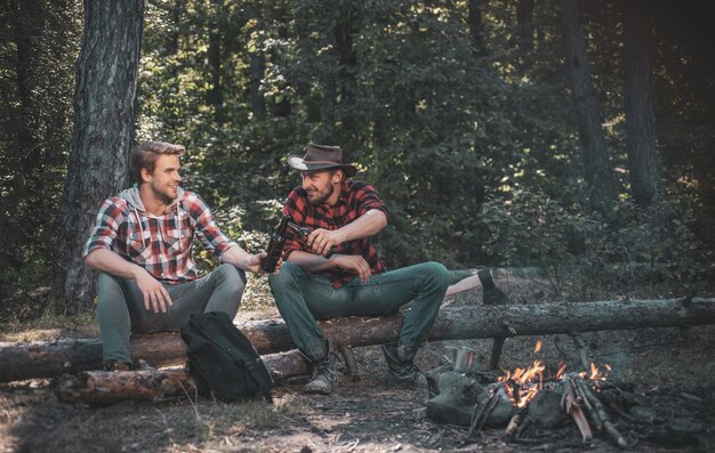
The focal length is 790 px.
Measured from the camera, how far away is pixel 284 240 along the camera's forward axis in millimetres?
6082

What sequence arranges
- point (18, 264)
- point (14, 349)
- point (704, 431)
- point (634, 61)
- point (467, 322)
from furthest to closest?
point (634, 61), point (18, 264), point (467, 322), point (14, 349), point (704, 431)

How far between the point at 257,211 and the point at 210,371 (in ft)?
31.3

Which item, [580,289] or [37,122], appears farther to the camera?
[37,122]

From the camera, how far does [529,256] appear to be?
11789mm

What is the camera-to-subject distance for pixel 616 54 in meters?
19.8

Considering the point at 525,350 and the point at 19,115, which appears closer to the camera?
the point at 525,350

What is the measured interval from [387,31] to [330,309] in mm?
9385

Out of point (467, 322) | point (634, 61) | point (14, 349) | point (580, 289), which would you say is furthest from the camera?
point (634, 61)

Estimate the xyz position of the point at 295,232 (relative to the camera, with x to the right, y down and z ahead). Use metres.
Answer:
(-0.49, 0.04, 6.18)

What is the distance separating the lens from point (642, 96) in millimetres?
16359

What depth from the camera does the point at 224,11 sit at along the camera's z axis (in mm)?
19000

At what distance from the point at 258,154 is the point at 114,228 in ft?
37.7

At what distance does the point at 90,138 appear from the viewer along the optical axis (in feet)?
29.5

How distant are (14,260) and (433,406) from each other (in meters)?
8.83

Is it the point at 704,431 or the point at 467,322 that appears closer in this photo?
the point at 704,431

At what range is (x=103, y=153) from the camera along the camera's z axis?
8.96 metres

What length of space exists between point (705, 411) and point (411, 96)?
10714 mm

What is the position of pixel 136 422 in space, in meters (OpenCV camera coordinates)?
(-1.36, 1.20, 4.82)

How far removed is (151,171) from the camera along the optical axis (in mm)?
5867

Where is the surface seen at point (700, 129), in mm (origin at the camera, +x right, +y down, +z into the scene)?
(8425, -2383, 19297)

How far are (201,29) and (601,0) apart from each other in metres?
9.97

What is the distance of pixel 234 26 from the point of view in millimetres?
19531
